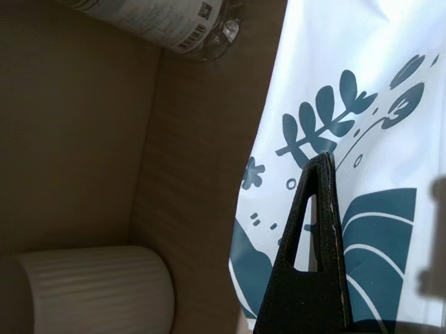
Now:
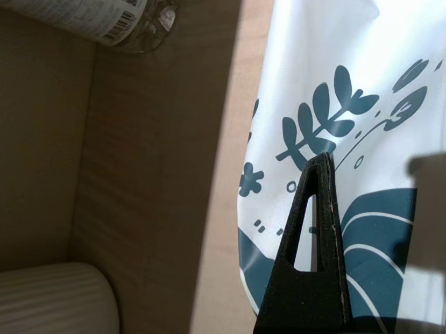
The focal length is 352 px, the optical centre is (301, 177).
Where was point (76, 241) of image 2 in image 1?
[134, 227]
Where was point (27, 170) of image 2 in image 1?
[99, 160]
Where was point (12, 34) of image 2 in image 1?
[98, 42]
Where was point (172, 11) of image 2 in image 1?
[237, 23]
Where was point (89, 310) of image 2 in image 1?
[149, 287]
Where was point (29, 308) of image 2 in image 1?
[103, 280]
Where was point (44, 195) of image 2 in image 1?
[112, 184]
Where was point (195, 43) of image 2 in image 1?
[256, 52]
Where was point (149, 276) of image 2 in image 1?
[203, 260]
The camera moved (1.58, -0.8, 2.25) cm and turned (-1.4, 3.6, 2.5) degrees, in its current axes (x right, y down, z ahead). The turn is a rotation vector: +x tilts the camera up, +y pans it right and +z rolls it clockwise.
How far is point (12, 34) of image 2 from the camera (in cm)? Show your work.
Same point in image 1: (98, 42)
Lens distortion: small
Corrected for the turn = (98, 42) rotated by (1.4, -3.6, -2.5) degrees = (59, 36)
Shift in x = 59 - 12 = 47 px
Pixels from centre = 59 - 301 = -242 px
Depth = (focal length · move right - pixels from centre · move ahead) / shift = (352 · 1.58 - (-242) · 2.25) / 47 = (556.16 - (-544.5)) / 47 = 1100.66 / 47 = 23.4 cm
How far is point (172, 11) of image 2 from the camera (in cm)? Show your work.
Same point in image 1: (237, 23)
Lens distortion: small
Corrected for the turn = (237, 23) rotated by (1.4, -3.6, -2.5) degrees = (206, 14)
Shift in x = 206 - 172 = 34 px
Pixels from centre = 206 - 301 = -95 px
Depth = (focal length · move right - pixels from centre · move ahead) / shift = (352 · 1.58 - (-95) · 2.25) / 34 = (556.16 - (-213.75)) / 34 = 769.91 / 34 = 22.6 cm
